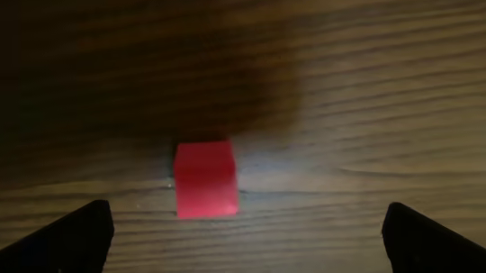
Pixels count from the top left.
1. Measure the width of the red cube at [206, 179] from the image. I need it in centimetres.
Just about 2.6 centimetres.
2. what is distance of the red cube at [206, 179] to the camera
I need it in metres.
Estimated at 0.121 metres.
